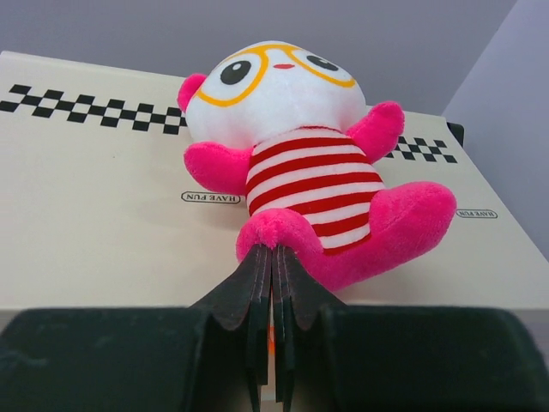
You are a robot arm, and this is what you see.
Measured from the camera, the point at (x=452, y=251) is 25.7 centimetres away.
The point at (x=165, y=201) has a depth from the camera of 23.1 centimetres.
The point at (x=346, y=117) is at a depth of 19.8 centimetres.
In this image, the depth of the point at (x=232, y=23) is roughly 38.4 centimetres.
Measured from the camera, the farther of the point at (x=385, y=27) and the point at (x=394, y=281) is the point at (x=385, y=27).
